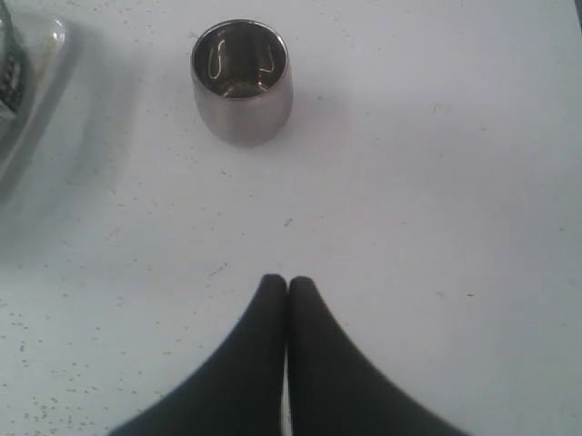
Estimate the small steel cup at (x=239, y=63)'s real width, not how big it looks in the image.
0.066 m
